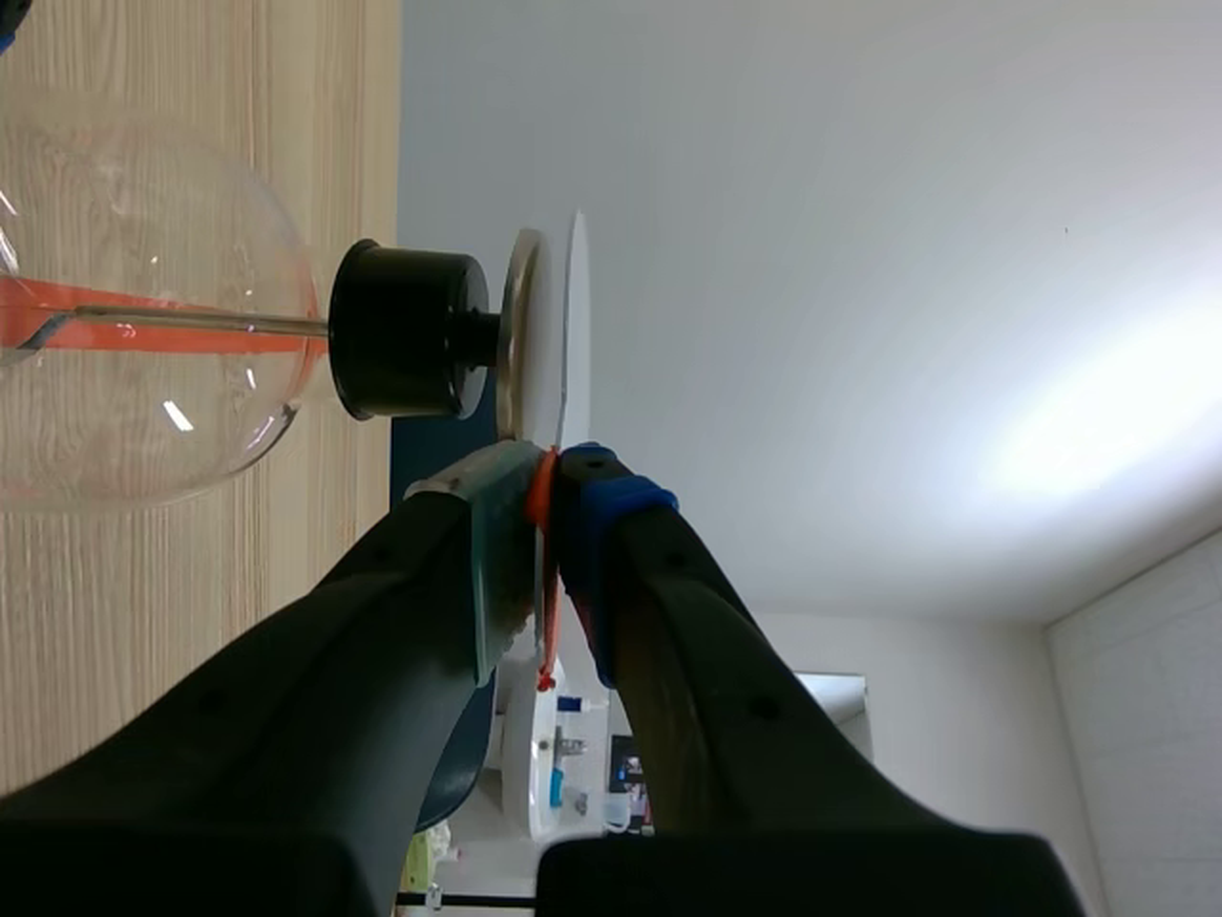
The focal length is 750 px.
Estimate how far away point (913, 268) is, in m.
1.320
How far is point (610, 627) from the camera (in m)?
0.104
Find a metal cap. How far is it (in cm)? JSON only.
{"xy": [520, 341], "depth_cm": 15.1}
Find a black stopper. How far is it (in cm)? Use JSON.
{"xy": [403, 329], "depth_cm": 14.9}
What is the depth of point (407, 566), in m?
0.087
